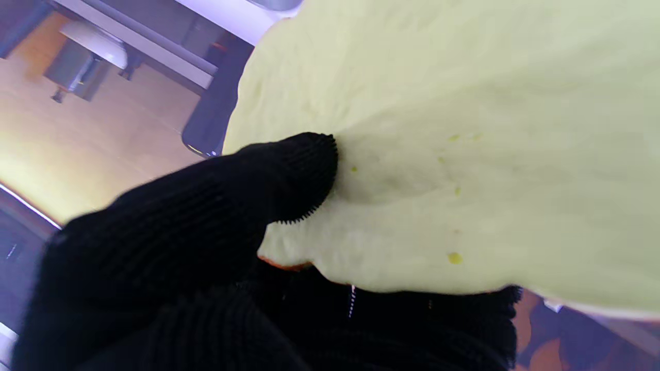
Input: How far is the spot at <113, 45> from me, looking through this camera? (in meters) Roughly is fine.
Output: ~0.54 m.
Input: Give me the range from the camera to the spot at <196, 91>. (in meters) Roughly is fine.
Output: ~0.52 m.
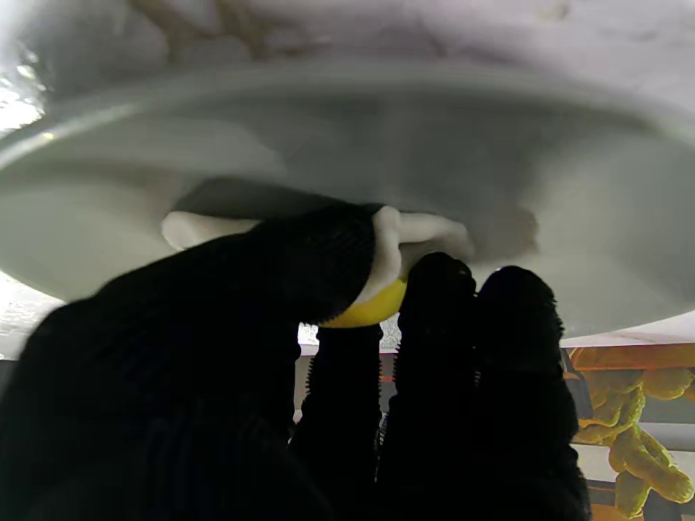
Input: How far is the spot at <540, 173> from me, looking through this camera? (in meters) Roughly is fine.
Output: ~0.08 m.
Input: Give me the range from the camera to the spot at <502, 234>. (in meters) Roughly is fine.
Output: ~0.11 m.
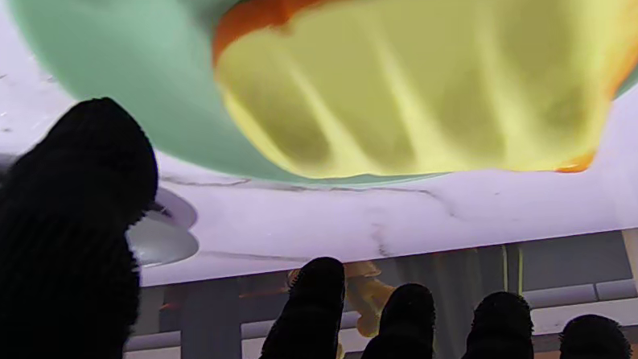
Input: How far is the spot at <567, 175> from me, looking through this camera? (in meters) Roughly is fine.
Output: ~0.28 m.
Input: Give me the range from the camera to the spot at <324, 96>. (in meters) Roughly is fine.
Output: ~0.14 m.
